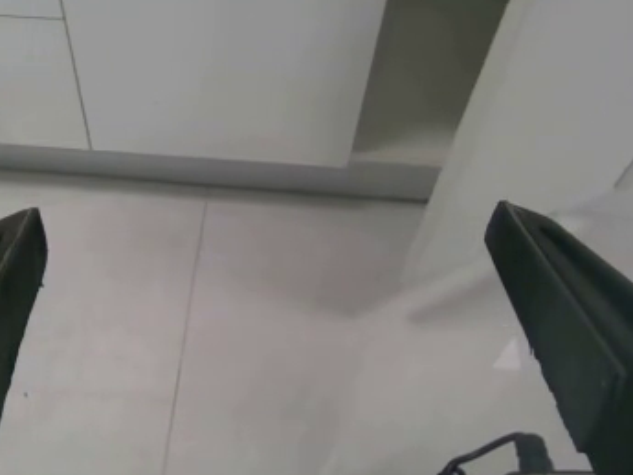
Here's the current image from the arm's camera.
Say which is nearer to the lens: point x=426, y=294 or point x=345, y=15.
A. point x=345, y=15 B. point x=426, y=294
A
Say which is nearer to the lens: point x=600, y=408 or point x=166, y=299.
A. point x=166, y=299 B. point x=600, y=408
B
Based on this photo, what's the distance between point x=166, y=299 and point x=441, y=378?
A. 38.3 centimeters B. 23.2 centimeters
A
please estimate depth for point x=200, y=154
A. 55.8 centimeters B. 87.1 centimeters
B
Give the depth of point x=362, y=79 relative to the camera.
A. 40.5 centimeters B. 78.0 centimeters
B
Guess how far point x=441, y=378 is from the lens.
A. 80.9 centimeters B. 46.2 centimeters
A
